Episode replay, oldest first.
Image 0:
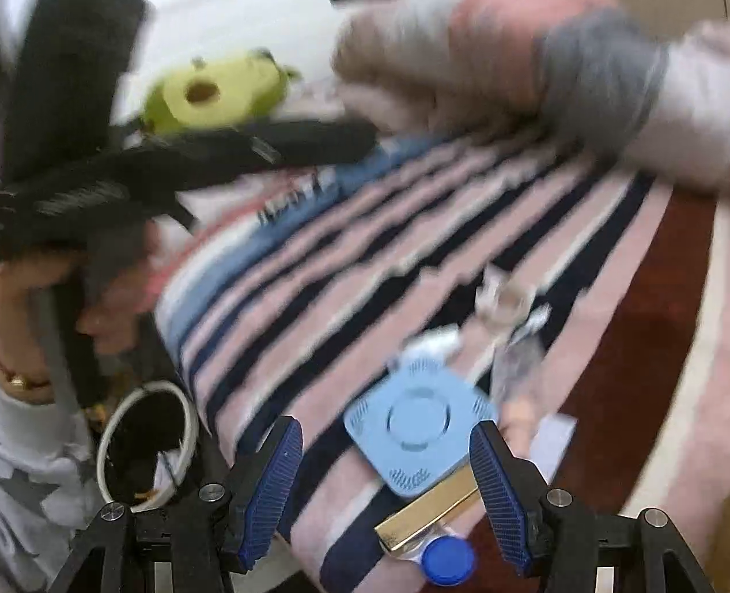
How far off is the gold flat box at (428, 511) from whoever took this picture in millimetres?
167 millimetres
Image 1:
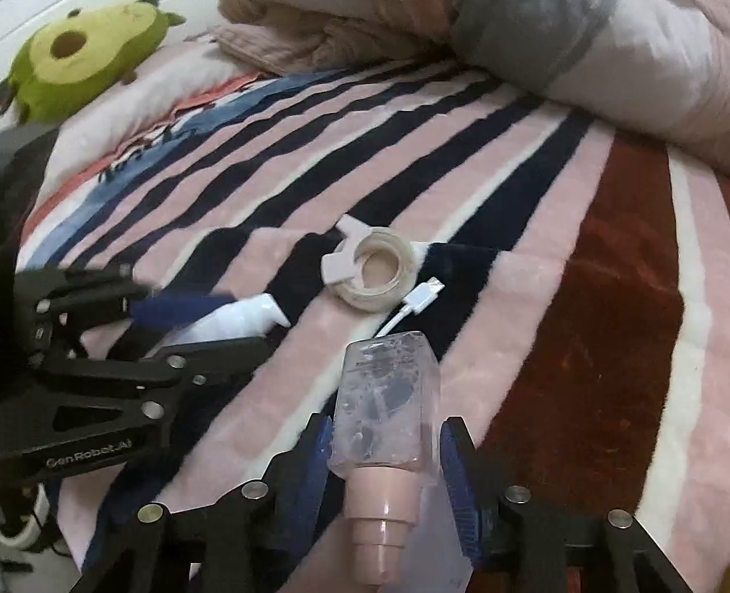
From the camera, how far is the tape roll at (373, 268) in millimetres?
171 millimetres
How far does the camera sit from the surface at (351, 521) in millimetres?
91 millimetres
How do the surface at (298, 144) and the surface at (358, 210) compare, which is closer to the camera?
the surface at (358, 210)
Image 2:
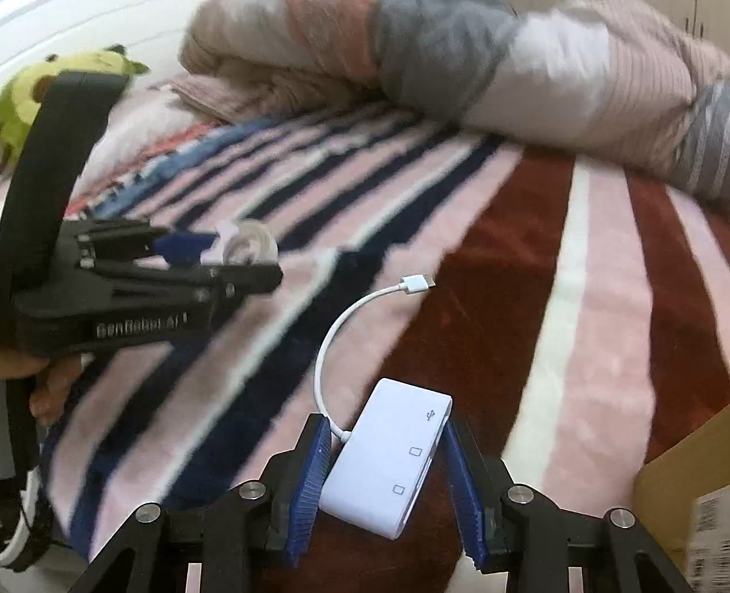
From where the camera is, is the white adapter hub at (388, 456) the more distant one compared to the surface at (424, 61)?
no
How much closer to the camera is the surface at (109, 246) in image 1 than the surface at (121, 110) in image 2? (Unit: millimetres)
306 millimetres
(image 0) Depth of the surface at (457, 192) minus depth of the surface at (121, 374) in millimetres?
-232 millimetres
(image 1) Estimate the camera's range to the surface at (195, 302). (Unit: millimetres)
168 millimetres
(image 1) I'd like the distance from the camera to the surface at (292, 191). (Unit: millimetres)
255 millimetres
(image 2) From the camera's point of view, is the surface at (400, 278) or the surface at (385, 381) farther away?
the surface at (400, 278)
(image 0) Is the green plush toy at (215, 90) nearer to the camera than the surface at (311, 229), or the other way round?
the surface at (311, 229)
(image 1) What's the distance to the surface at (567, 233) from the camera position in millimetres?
192 millimetres
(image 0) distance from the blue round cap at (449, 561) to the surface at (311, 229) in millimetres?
418 millimetres
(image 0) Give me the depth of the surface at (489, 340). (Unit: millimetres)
264 millimetres
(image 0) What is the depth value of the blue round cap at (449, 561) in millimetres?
152 millimetres
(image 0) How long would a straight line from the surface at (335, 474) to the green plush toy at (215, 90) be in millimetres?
792 millimetres
